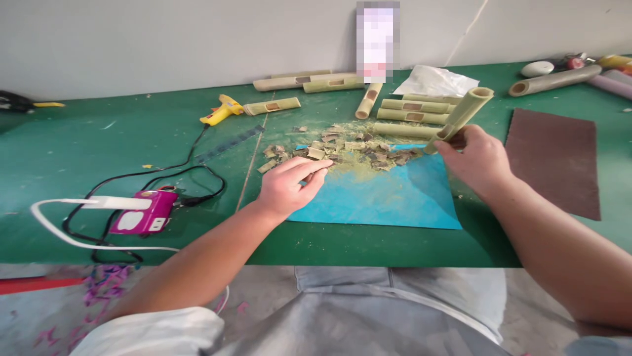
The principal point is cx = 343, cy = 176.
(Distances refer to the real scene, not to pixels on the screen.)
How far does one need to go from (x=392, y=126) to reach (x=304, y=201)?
258mm

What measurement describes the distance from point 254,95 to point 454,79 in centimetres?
53.6

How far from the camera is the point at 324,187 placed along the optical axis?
11.96 inches

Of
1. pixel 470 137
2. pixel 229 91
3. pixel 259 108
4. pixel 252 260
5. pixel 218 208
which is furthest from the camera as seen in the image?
pixel 229 91

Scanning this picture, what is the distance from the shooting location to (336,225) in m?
0.267

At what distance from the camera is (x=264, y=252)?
26.1cm

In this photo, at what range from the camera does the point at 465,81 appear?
1.290 feet

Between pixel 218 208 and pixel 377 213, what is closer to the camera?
pixel 377 213

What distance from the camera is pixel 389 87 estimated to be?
0.427 m

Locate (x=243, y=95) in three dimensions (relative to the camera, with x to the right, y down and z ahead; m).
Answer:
(-0.295, -0.319, 0.474)

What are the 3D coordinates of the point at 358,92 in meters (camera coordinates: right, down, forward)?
(0.040, -0.298, 0.430)

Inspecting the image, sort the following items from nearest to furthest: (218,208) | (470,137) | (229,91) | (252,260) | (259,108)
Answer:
1. (470,137)
2. (252,260)
3. (218,208)
4. (259,108)
5. (229,91)

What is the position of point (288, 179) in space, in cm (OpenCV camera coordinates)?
(-6.9, 0.4, 20.1)

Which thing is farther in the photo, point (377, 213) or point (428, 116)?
point (428, 116)

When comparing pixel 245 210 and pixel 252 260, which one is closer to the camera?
pixel 245 210

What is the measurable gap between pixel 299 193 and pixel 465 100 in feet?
0.852

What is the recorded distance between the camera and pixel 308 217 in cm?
27.9

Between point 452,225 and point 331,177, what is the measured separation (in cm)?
22.4

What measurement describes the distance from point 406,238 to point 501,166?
185 millimetres

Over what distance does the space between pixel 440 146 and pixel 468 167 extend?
0.065 metres

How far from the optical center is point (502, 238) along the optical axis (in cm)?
24.3

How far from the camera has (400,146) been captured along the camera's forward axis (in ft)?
1.081

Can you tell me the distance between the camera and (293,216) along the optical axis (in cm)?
28.1
